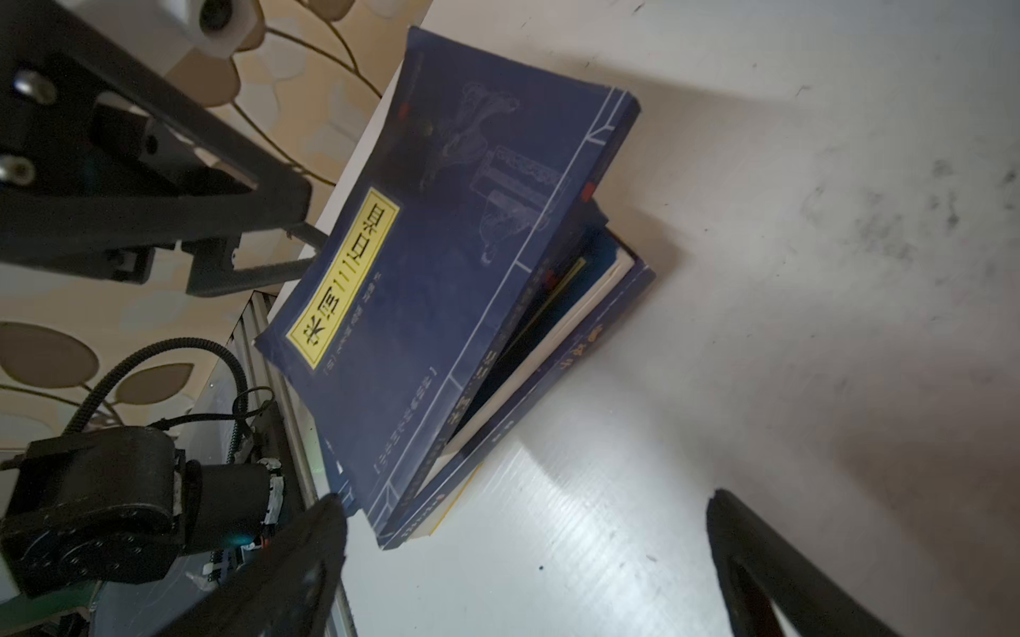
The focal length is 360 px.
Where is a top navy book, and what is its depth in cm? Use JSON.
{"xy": [469, 248], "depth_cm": 15.1}
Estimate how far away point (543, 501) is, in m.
0.183
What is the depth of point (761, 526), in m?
0.079
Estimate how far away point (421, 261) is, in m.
0.165
